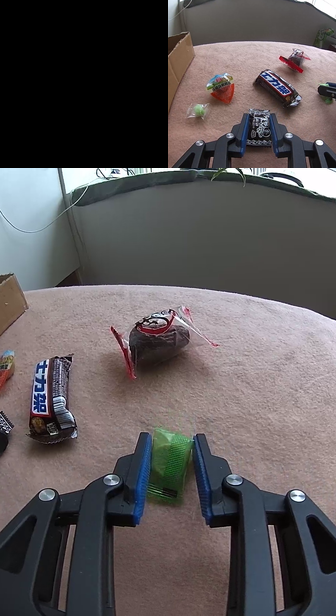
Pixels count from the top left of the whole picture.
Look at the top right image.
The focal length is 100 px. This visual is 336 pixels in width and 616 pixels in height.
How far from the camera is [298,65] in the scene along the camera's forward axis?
18.9 centimetres

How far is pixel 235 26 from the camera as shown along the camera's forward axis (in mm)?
603

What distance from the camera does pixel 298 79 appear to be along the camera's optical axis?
18.7 cm

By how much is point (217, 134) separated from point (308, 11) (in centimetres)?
91.2

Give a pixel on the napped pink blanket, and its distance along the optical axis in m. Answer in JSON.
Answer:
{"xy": [228, 55], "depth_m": 0.223}

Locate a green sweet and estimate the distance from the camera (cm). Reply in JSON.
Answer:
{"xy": [198, 111], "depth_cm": 11.5}

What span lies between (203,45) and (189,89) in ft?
0.53

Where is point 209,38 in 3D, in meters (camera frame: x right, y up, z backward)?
(-0.307, 0.322, -0.627)

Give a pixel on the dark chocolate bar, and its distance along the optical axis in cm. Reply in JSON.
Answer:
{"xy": [277, 87], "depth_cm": 14.5}

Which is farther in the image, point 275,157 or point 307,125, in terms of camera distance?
point 307,125

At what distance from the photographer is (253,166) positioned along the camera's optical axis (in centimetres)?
8.5

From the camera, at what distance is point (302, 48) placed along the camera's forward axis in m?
0.29

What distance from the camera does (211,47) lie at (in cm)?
24.6

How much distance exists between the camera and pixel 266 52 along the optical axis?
0.24 meters

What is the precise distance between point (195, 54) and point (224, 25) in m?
0.48

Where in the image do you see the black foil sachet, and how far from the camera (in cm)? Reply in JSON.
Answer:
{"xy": [259, 127], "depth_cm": 10.6}

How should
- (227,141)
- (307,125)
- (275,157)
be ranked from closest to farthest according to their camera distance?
1. (227,141)
2. (275,157)
3. (307,125)

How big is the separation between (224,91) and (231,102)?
0.059 ft

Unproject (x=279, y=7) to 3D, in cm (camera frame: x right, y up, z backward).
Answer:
(17.7, 52.9, -53.5)

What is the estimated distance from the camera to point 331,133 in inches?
4.32

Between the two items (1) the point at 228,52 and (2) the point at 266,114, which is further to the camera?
(1) the point at 228,52
